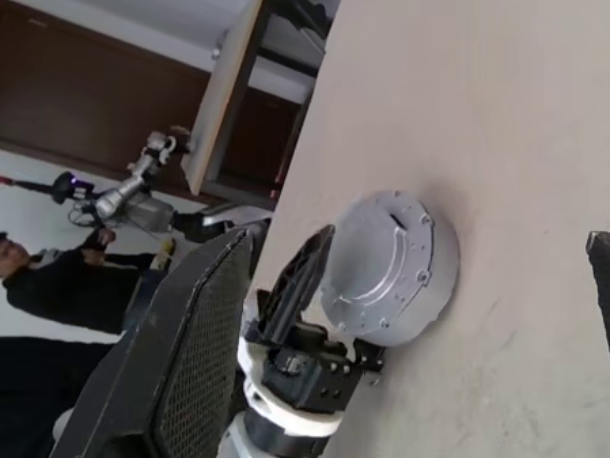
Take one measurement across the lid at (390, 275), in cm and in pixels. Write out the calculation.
Actual size: about 8.6 cm
Edges: (372, 342), (412, 195)
Size in the image = sqrt((412 - 372)^2 + (342 - 195)^2) = 152 px
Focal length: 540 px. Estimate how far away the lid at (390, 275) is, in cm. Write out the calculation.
Distance = focal length * actual size / size in the image = 540 * 8.6 / 152 = 30.6 cm
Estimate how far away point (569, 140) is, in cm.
24.8
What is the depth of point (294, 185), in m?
0.64
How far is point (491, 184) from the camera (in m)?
0.29
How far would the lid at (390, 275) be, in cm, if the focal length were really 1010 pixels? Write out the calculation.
Distance = focal length * actual size / size in the image = 1010 * 8.6 / 152 = 57.1 cm
